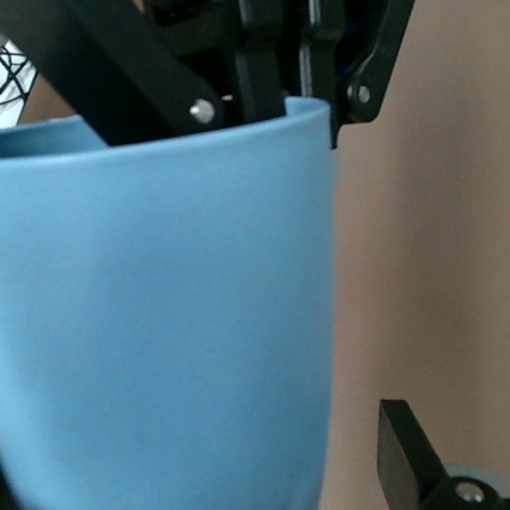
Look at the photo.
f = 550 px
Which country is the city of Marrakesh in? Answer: Marrakesh is in Morocco.
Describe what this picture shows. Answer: A close-up of a smooth blue cup-like container with black mechanical gripper parts at its rim, in front of a plain tan surface.
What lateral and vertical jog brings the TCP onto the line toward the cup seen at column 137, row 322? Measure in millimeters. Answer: left by 10 mm; up by 47 mm
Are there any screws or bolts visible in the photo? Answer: Yes, there are.
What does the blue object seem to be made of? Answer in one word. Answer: Plastic
